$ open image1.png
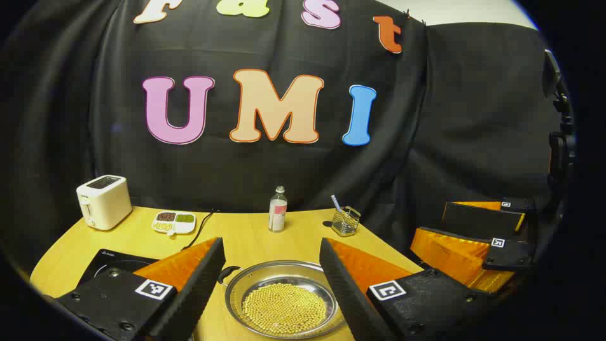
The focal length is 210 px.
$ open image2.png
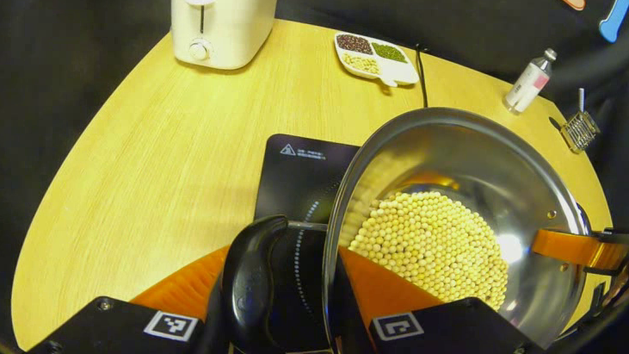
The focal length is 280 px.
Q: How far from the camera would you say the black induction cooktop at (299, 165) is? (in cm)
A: 24.1
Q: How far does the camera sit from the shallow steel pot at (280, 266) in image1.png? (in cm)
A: 43.4
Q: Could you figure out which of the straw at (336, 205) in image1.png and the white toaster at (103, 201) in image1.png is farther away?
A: straw
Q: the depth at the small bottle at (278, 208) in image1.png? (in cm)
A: 69.3
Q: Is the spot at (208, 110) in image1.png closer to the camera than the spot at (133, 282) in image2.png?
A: Nope.
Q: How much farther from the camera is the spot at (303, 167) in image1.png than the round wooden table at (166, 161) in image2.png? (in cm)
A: 59.3
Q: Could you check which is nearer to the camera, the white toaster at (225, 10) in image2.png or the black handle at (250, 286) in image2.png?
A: black handle
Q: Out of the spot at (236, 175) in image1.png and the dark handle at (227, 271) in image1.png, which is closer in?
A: dark handle at (227, 271) in image1.png
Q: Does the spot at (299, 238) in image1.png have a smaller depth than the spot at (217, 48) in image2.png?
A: Nope.
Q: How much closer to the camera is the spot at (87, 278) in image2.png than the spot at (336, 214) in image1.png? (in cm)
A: 61.2
